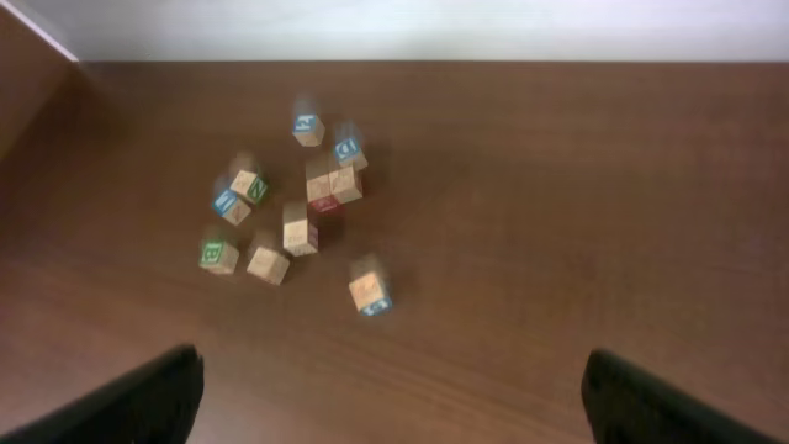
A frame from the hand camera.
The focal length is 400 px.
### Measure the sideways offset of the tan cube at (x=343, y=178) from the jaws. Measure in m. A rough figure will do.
Around 0.06 m left.

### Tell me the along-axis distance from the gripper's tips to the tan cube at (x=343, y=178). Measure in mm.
Around 374 mm to go.

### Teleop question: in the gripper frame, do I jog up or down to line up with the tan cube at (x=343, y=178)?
You'd move down.

